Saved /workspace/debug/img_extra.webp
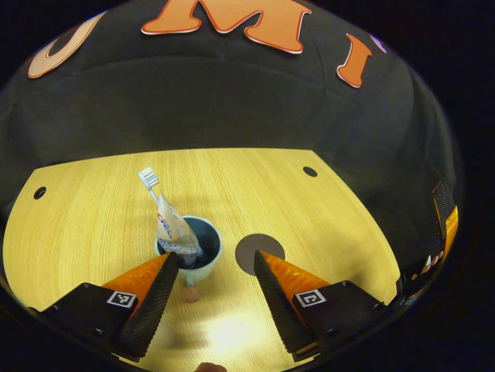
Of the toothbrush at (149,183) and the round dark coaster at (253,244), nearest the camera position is the toothbrush.
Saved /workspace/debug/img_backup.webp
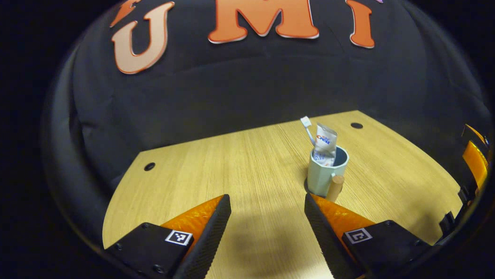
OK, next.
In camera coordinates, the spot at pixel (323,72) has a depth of 45.5 centimeters.
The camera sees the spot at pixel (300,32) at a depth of 35.2 centimeters.
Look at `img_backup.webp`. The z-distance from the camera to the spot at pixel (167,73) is 41.6 centimeters.
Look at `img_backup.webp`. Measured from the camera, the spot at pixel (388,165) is 27.4 centimeters away.
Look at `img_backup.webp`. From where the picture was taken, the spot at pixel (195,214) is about 10.5 centimeters away.
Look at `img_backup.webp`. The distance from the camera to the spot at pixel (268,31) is 35.9 centimeters.
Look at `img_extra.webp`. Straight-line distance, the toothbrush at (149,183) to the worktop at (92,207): 24.8 centimeters.
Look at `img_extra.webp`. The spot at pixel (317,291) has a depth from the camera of 7.2 centimeters.
